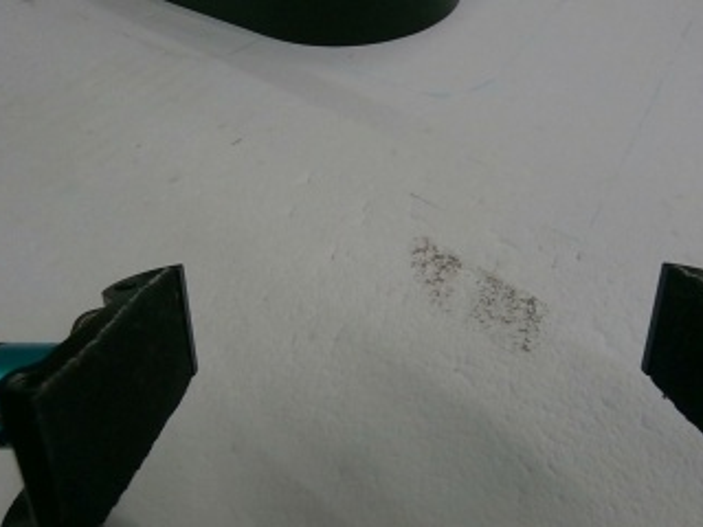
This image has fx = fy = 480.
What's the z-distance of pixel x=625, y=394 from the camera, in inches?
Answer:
5.3
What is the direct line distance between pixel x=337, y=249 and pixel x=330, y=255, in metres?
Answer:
0.004
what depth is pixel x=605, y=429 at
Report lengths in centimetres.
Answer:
12.9
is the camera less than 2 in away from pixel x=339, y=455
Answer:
no
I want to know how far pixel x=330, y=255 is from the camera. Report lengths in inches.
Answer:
6.7
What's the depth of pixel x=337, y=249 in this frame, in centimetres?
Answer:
17.3
